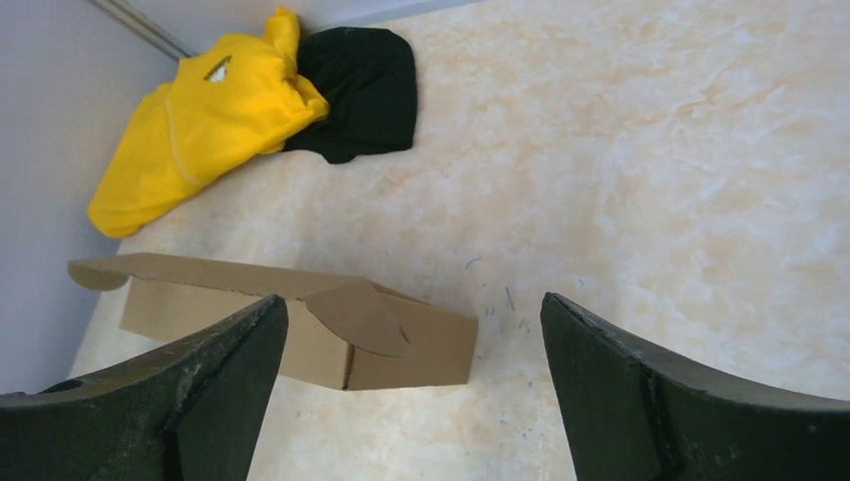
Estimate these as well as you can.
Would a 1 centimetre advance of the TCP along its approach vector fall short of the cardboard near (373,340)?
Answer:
Yes
